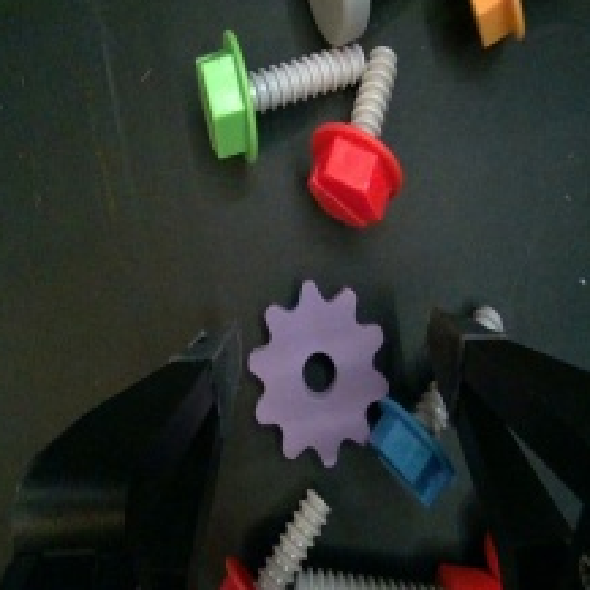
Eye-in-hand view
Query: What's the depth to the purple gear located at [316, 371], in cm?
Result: 16.3 cm
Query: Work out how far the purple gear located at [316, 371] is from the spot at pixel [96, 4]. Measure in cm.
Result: 13.5 cm
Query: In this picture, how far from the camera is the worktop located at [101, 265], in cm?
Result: 16.4 cm
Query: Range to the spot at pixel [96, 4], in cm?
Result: 16.4 cm
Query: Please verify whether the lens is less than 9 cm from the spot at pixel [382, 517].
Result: No
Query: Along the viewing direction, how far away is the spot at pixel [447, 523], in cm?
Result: 16.4 cm
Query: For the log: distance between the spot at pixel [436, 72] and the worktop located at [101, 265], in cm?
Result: 14.1 cm
